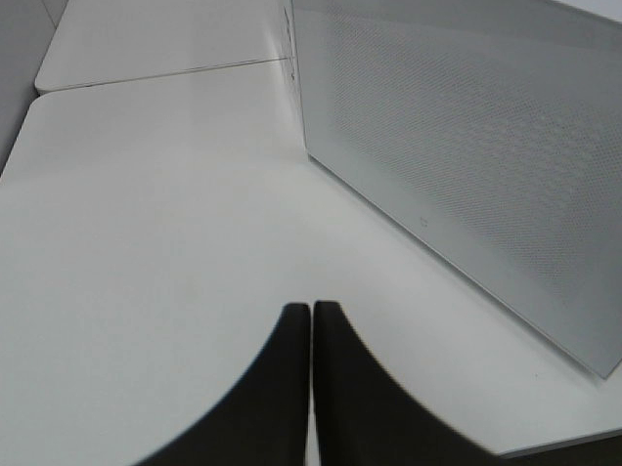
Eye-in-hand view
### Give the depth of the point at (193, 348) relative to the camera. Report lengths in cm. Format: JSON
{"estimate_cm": 38.8}

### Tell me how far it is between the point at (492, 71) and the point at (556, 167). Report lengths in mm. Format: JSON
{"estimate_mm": 66}

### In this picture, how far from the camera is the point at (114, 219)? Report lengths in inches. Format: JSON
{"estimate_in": 19.3}

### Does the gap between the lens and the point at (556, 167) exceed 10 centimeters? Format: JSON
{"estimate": true}

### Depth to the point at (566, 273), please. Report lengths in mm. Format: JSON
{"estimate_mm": 313}

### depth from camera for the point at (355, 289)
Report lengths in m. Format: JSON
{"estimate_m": 0.414}

